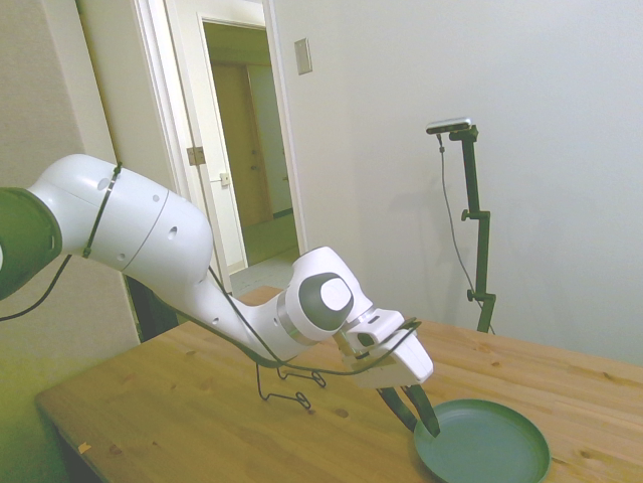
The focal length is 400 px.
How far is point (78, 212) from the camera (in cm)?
39.5
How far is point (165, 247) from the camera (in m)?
0.432
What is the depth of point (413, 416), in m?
0.673
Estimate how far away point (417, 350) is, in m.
0.577
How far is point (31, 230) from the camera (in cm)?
34.4
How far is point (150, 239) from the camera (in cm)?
42.3
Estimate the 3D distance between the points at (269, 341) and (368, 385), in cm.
21.6
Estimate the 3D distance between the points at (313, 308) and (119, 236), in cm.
25.7
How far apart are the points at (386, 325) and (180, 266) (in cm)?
30.5
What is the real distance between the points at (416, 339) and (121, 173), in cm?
44.5
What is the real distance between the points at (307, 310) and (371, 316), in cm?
13.4
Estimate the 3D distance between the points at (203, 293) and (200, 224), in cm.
12.0
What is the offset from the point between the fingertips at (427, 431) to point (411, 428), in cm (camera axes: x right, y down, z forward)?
-2.2, 0.4, 1.9
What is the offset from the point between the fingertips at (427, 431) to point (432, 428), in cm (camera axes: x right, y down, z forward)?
-0.1, -2.1, -3.4
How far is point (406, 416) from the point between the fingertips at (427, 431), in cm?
4.0
